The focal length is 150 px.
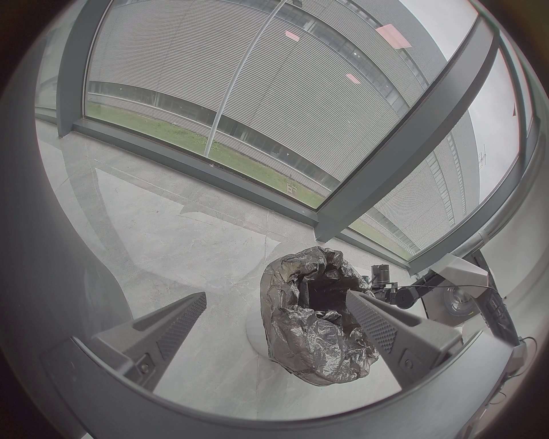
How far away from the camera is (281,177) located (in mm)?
643

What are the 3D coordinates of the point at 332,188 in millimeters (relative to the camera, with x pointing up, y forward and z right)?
(152, 678, 274)

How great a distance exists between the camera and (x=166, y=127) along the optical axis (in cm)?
45.0

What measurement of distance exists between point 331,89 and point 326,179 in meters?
0.371

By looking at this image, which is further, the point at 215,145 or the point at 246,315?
the point at 215,145

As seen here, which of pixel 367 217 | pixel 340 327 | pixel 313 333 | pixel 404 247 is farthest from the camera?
pixel 404 247

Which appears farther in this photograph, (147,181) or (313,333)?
(147,181)

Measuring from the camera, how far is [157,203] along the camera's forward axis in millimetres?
395

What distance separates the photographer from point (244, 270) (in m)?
0.429

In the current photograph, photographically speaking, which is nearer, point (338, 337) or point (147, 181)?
point (338, 337)

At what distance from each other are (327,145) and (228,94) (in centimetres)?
40.6

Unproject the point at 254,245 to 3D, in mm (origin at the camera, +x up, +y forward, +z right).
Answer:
(-87, 505, -70)

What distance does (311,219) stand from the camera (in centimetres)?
71.4

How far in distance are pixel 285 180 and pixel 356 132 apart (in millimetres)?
357

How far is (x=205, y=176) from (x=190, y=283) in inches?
15.85

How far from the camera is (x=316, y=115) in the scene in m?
0.440

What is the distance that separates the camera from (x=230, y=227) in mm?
498

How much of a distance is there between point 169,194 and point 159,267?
10.19 inches

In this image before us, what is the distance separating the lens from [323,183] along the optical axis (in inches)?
25.95

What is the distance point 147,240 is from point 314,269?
0.418 m

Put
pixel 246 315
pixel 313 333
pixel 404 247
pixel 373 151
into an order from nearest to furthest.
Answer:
pixel 313 333, pixel 246 315, pixel 373 151, pixel 404 247

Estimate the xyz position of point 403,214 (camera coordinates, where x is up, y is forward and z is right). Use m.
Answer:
(0.036, 0.780, 0.835)

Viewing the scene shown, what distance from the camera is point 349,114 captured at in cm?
42.5
